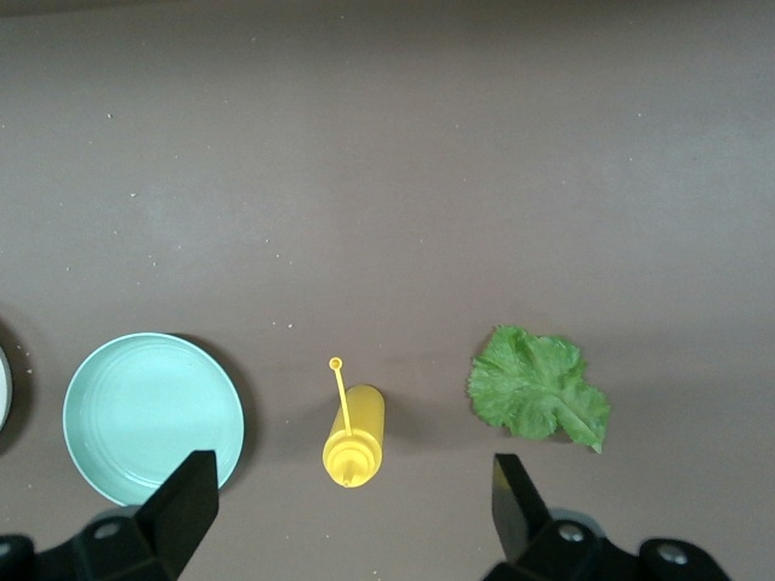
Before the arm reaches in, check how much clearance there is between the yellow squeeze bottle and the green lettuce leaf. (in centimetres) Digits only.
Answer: 9.1
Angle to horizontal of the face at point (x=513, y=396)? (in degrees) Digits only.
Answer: 8
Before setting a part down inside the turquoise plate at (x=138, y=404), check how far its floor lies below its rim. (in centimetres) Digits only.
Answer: 2.0
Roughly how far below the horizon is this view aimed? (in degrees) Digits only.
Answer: 85
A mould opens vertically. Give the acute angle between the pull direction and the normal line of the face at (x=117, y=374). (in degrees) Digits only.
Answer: 11
